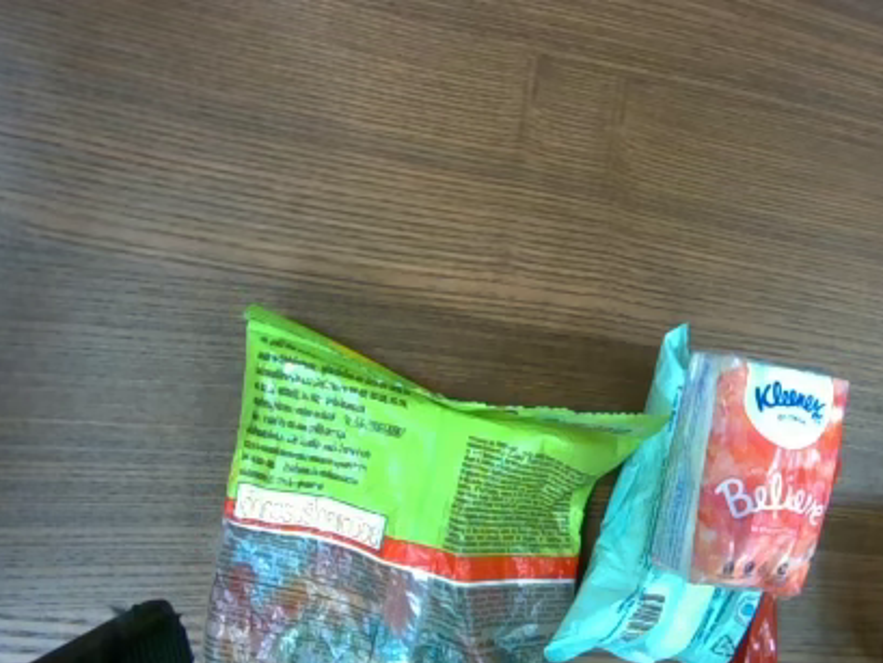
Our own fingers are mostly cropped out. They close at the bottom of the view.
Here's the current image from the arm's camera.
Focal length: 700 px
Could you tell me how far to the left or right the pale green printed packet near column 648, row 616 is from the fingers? 1.5 in right
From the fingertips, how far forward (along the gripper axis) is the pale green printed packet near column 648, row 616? About 4.5 in
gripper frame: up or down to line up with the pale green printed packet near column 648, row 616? Down
